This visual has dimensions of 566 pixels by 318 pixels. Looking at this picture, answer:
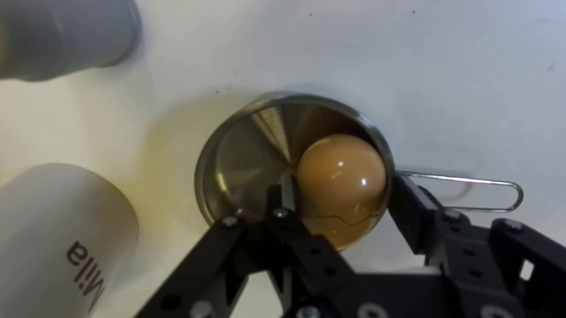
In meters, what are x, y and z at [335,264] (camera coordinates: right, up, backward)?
(0.015, -0.029, -0.091)

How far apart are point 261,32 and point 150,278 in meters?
0.18

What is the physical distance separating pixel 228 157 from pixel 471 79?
0.419ft

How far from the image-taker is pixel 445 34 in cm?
14.7

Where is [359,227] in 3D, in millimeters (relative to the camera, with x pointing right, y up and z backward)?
(37, -33, -159)

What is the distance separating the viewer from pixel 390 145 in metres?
0.17

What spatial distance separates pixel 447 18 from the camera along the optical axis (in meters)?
0.14

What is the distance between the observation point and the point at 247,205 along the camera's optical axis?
0.613 ft

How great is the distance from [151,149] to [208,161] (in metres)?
0.04

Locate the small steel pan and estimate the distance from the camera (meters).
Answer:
(243,150), 0.175 meters

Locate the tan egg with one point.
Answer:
[342,176]

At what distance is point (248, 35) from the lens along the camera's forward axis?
152mm

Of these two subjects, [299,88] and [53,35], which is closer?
[53,35]

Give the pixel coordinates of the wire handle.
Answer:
(482, 181)

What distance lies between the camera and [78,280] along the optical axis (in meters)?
0.15

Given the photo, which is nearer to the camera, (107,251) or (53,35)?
(53,35)

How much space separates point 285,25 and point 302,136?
0.06 meters

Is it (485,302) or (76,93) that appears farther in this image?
(76,93)

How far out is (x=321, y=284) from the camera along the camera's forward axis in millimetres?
84

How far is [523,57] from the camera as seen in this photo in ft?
0.49
